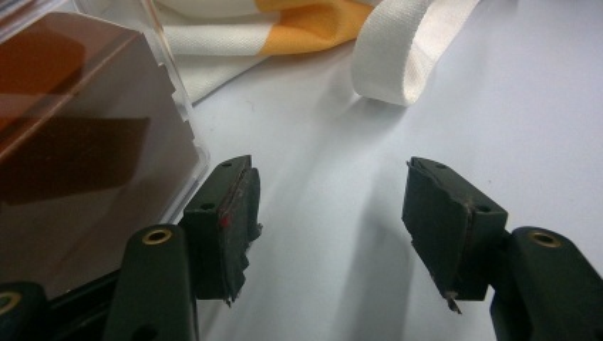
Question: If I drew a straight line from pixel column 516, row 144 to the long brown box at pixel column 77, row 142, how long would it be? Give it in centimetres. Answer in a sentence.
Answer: Between pixel column 516, row 144 and the long brown box at pixel column 77, row 142, the distance is 16.0 cm.

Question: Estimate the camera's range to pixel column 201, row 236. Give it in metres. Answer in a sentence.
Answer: Pixel column 201, row 236 appears at a camera distance of 0.065 m.

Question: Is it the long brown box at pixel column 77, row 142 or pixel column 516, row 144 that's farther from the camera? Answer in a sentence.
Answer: Checking the long brown box at pixel column 77, row 142 against pixel column 516, row 144, the farther from the camera turns out to be pixel column 516, row 144.

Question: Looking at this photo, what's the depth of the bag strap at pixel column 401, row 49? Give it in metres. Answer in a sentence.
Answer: Along the camera's viewing axis, the bag strap at pixel column 401, row 49 is 0.105 m out.

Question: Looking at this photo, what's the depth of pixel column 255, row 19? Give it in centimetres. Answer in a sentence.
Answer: The distance between the lens and pixel column 255, row 19 is 13.4 cm.

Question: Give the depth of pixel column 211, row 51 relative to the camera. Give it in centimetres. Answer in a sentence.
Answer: Seen from the camera, pixel column 211, row 51 lies at a depth of 12.9 cm.

